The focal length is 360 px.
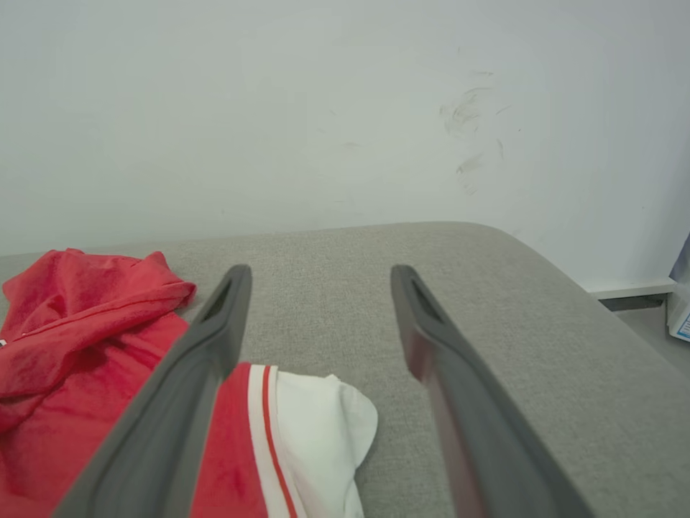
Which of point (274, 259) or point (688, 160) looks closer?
point (274, 259)

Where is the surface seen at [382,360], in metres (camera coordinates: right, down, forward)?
(0.027, 0.074, 0.259)

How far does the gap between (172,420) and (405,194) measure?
618mm

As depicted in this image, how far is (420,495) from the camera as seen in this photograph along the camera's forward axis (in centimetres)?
18.3

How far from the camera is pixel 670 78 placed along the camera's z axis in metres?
0.610

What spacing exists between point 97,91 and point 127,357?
1.512 feet

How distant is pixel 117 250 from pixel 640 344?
1.835 feet

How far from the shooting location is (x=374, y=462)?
0.644 ft

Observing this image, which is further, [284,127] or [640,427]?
[284,127]

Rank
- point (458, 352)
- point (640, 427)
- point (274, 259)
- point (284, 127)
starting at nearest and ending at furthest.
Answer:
point (458, 352), point (640, 427), point (274, 259), point (284, 127)

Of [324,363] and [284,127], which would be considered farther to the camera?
[284,127]

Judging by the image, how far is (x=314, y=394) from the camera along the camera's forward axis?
199 mm

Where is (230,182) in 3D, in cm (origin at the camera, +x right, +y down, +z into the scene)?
(-19.7, -13.2, 58.5)

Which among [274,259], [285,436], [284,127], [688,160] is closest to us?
[285,436]

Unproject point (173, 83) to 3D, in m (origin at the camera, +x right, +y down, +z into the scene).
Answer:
(-0.258, -0.265, 0.499)

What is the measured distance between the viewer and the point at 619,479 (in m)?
0.196

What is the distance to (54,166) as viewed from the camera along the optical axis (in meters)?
0.528

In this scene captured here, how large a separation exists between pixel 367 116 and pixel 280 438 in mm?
509

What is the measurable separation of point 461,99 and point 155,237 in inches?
22.74

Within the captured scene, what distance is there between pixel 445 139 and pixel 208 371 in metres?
0.611

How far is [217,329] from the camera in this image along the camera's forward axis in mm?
81

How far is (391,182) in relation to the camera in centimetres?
62.8

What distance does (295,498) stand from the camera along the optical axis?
16.5cm
